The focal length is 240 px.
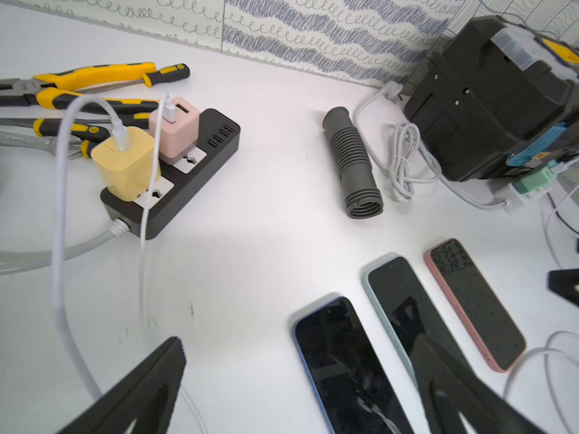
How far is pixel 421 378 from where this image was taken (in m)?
0.096

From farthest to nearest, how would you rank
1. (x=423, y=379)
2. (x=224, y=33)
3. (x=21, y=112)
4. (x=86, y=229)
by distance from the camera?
1. (x=224, y=33)
2. (x=21, y=112)
3. (x=86, y=229)
4. (x=423, y=379)

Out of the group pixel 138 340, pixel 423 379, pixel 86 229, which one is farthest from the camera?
pixel 86 229

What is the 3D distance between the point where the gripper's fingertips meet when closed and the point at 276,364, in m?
0.147

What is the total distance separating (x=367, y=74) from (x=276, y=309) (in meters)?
0.513

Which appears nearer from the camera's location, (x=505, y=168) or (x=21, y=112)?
(x=21, y=112)

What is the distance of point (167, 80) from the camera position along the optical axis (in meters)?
0.337

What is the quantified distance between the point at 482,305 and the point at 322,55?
483 millimetres

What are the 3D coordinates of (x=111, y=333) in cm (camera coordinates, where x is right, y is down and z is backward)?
(-14.1, 8.6, -20.0)

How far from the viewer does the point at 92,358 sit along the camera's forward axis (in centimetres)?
19.0

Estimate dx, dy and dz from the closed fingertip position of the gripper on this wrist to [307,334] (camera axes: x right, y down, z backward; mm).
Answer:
(13, 55, -136)

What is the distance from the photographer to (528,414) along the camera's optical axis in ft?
0.872

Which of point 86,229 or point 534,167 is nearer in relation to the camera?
point 86,229

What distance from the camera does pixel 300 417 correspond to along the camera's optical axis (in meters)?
0.208

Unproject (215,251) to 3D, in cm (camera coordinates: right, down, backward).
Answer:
(-7.6, 3.3, -25.4)

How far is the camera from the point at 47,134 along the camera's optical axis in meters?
0.253

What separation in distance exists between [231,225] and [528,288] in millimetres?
455

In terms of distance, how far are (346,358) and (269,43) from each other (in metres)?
0.488

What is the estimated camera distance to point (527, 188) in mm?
419

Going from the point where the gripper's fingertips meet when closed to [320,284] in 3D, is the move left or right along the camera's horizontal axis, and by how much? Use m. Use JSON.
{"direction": "right", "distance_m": 0.030}

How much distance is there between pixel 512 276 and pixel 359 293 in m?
0.281

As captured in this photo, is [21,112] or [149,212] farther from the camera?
[21,112]

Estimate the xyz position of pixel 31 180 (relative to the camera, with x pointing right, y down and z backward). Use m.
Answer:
(-0.239, -0.032, -0.235)

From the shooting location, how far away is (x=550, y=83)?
0.980ft

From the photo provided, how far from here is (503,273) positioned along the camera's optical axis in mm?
362

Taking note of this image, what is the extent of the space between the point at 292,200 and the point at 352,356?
17.6 centimetres

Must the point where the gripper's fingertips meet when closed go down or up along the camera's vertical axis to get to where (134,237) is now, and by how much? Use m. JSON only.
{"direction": "up", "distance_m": 0.030}
